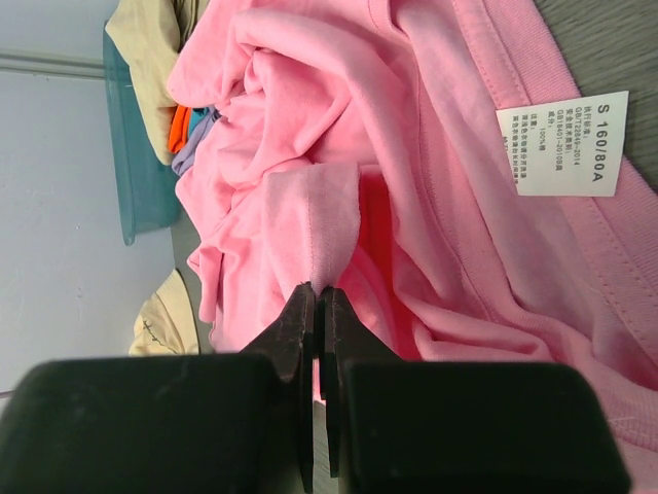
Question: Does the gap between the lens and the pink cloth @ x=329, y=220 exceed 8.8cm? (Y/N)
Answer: Y

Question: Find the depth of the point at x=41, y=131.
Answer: From the lens, the point at x=41, y=131 is about 74.0cm away.

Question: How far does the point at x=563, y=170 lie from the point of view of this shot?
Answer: The point at x=563, y=170 lies at roughly 13.1cm from the camera.

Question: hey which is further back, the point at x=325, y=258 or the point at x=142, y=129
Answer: Comparing the point at x=325, y=258 with the point at x=142, y=129, the object at greater depth is the point at x=142, y=129.

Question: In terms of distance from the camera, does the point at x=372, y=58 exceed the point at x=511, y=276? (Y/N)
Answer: Y

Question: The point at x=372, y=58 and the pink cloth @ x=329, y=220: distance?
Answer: distance from the point at x=372, y=58 to the pink cloth @ x=329, y=220 is roughly 7.6cm

